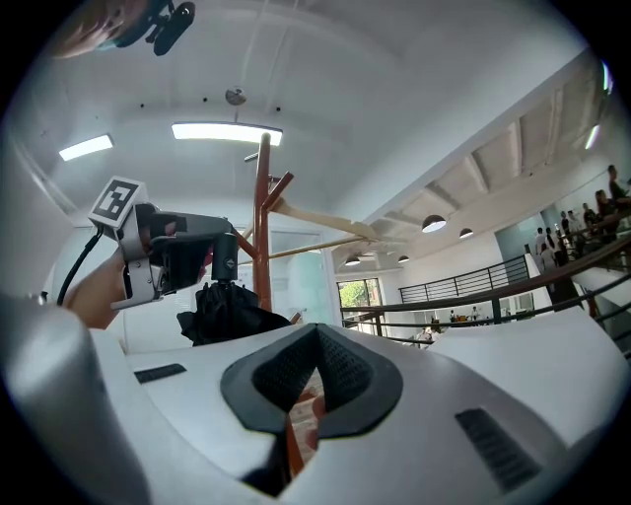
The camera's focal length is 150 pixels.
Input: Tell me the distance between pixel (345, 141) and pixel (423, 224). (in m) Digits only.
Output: 2.08
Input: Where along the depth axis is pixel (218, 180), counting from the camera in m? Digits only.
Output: 2.12
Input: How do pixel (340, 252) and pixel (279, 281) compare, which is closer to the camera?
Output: pixel (279, 281)
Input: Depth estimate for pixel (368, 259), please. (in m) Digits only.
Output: 5.26
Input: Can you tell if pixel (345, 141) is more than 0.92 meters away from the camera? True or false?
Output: true
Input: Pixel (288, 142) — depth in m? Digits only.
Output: 2.07
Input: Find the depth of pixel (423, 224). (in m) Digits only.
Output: 2.49
